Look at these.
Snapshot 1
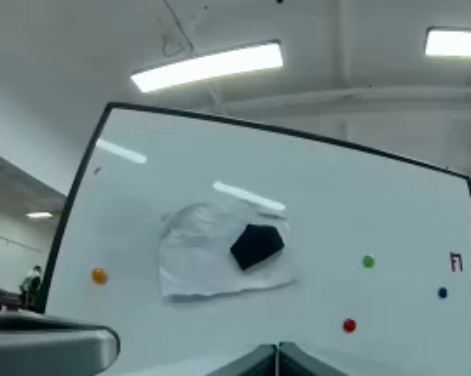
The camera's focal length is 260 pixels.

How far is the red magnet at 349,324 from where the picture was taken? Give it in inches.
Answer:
19.9 inches
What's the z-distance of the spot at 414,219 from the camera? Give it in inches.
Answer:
25.3 inches
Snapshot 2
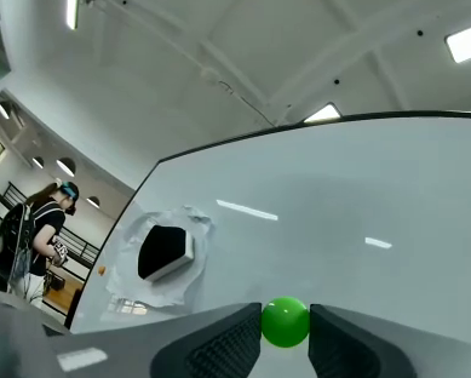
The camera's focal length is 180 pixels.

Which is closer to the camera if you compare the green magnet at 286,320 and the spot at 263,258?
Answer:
The green magnet at 286,320
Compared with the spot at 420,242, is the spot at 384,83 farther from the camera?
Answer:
Yes
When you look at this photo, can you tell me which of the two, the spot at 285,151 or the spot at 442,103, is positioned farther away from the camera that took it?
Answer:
The spot at 442,103
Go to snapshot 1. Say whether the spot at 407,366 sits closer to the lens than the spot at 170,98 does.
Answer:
Yes
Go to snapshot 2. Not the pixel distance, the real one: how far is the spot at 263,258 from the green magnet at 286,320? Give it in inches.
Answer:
5.2 inches
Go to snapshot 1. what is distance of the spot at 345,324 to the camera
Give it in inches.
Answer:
19.9 inches
